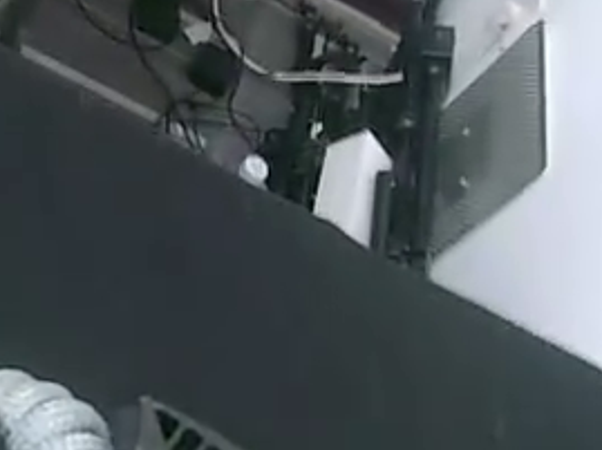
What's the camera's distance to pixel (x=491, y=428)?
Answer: roughly 43.4 cm
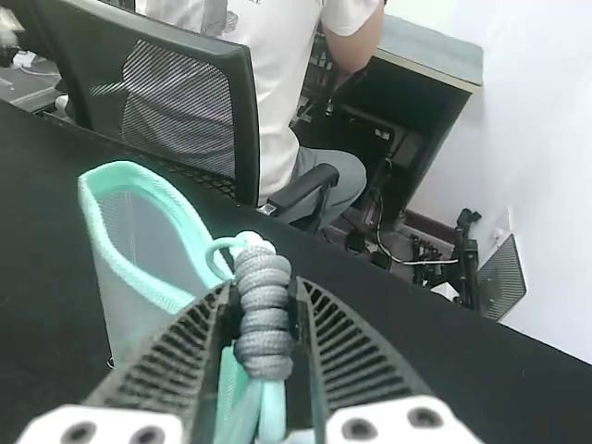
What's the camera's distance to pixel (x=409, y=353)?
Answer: roughly 42.8 cm
